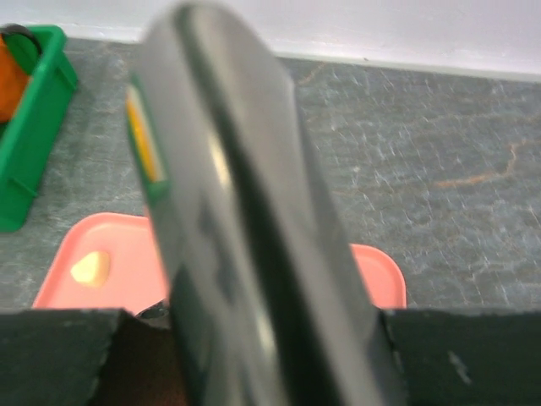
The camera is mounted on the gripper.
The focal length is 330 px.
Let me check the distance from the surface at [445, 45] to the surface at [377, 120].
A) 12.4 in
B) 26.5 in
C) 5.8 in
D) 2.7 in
C
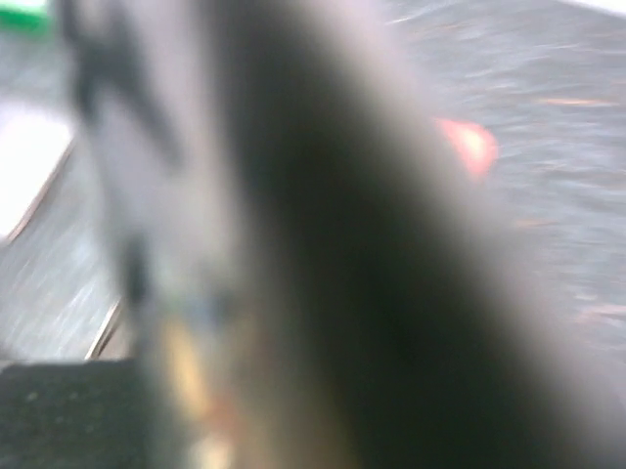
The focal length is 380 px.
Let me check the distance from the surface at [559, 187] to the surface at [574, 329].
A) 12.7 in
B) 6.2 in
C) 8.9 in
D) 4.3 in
B
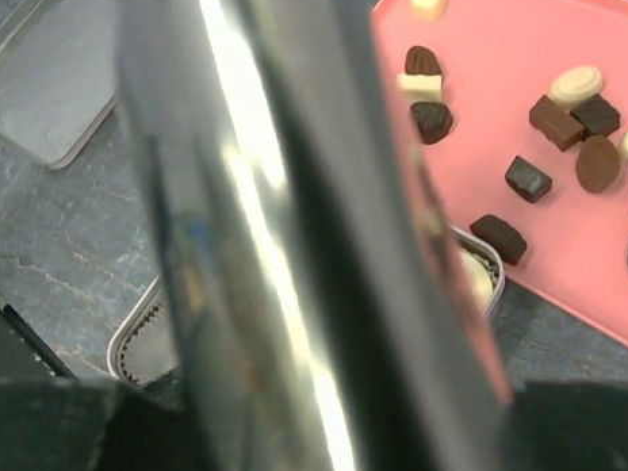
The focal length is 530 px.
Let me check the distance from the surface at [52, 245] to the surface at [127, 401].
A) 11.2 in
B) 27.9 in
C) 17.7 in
C
